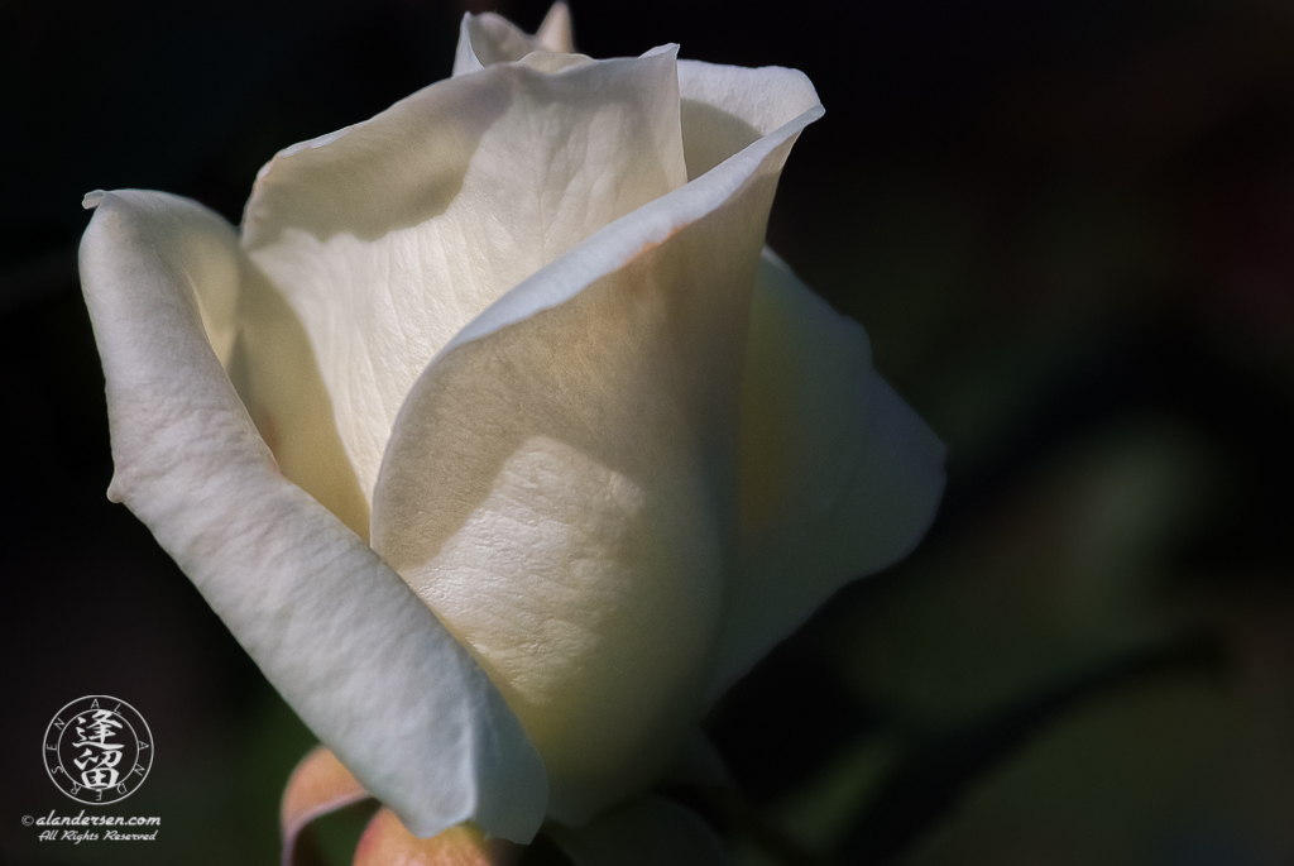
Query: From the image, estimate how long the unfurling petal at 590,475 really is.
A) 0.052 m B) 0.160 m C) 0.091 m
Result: A
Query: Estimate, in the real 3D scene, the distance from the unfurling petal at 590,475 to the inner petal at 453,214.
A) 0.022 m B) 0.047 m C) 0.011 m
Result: A
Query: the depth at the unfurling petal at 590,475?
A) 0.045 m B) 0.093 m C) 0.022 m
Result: B
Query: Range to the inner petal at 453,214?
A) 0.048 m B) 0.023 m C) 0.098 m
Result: C
